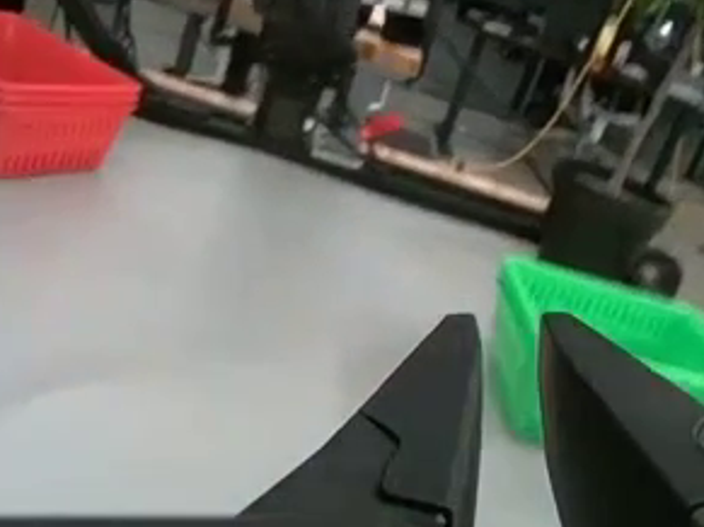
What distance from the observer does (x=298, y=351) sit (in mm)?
465

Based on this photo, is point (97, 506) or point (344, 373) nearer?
point (97, 506)

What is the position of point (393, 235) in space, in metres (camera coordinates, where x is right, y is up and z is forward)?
(0.036, 0.024, 0.679)

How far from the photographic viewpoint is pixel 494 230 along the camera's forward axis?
776mm

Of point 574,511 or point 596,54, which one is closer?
point 574,511

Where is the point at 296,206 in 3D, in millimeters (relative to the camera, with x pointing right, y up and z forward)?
(-44, 48, 666)

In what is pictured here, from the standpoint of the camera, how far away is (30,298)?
434mm

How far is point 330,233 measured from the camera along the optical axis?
639 mm

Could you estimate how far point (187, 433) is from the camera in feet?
1.23

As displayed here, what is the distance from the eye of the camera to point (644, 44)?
3971 mm

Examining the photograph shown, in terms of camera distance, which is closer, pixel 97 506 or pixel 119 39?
pixel 97 506

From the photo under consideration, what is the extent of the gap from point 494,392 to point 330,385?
10.7cm

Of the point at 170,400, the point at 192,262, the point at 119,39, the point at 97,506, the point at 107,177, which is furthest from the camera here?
the point at 119,39

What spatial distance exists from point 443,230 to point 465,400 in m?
0.66

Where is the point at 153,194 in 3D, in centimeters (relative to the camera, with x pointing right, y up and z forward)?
(-14.3, 5.1, 60.5)

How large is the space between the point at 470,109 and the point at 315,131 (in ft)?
13.41

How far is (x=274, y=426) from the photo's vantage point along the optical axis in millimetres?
395

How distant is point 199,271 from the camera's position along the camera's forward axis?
515 millimetres

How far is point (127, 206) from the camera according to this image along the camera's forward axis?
568 millimetres

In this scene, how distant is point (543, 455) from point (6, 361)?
0.28 metres

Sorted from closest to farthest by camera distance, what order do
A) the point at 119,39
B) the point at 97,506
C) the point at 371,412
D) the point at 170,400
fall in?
the point at 371,412 < the point at 97,506 < the point at 170,400 < the point at 119,39

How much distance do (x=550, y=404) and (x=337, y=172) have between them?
66.9cm

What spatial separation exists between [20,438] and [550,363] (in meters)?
0.30
